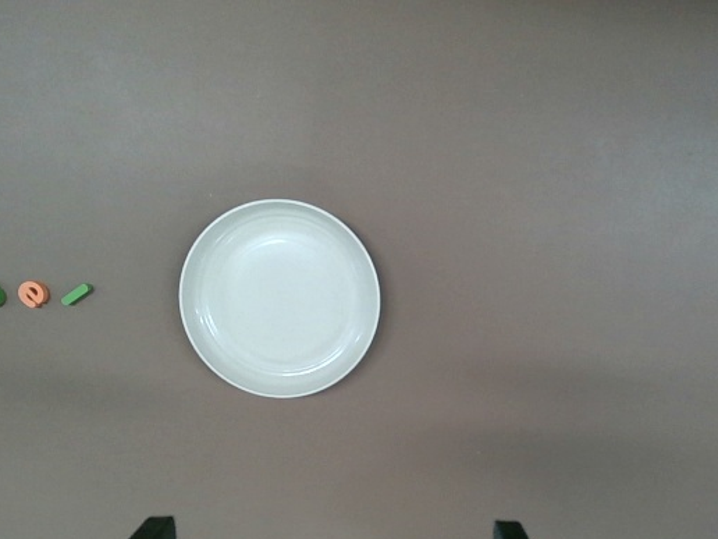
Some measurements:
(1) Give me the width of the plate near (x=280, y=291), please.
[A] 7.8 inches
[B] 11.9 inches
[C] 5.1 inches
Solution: A
